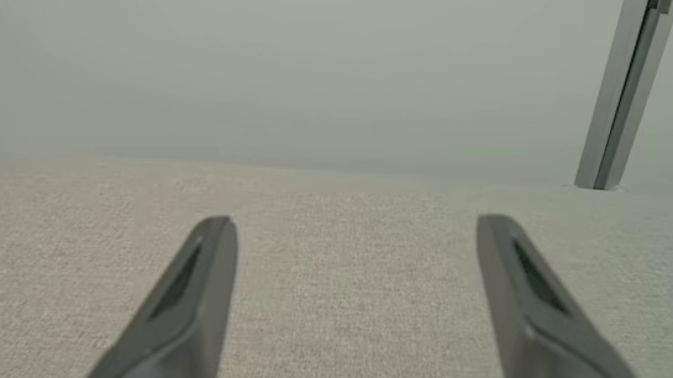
closest to lens, the spot at pixel (256, 362) or the spot at pixel (474, 33):
spot at pixel (256, 362)
distance camera to the spot at pixel (293, 183) (inches):
18.3
the spot at pixel (587, 240) depth estimate (inches):
15.7
the spot at pixel (464, 366) distance from viewpoint (inches):
11.3
farther from camera (the spot at pixel (145, 190) vs the spot at pixel (625, 305)):
spot at pixel (145, 190)
the spot at pixel (256, 362) to the spot at pixel (625, 305) dist (inches):
7.9
